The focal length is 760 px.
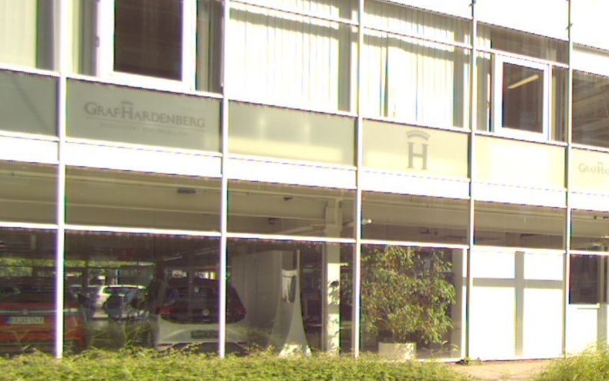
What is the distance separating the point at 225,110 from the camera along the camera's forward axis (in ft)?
40.0

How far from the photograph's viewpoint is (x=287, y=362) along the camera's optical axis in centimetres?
745

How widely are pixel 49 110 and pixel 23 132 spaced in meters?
0.45

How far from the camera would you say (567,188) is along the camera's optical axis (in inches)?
557

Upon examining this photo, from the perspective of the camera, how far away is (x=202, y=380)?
6967 millimetres

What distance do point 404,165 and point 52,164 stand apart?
5361mm

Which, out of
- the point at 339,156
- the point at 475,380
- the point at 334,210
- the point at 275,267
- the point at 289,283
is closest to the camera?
the point at 475,380

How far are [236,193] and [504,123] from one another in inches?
193

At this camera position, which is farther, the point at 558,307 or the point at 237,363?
the point at 558,307

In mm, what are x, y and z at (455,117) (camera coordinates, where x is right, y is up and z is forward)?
(2733, 1297, 13716)

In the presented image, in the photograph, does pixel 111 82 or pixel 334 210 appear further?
pixel 334 210

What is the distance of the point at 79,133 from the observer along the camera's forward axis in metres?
11.5

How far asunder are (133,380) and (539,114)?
9789 millimetres

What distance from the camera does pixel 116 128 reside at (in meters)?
11.7

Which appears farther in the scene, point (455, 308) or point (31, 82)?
point (455, 308)

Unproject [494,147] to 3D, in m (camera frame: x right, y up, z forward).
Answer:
(3.48, 0.78, 13.79)

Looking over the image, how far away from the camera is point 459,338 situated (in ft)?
44.6

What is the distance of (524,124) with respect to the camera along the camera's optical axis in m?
13.9

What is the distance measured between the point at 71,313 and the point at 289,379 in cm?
757

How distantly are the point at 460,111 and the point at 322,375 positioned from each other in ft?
24.7

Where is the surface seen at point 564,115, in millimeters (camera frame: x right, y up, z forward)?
(4962, 1431, 14211)

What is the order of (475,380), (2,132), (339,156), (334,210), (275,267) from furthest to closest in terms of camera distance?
(275,267)
(334,210)
(339,156)
(2,132)
(475,380)

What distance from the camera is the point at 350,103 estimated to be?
12830 mm
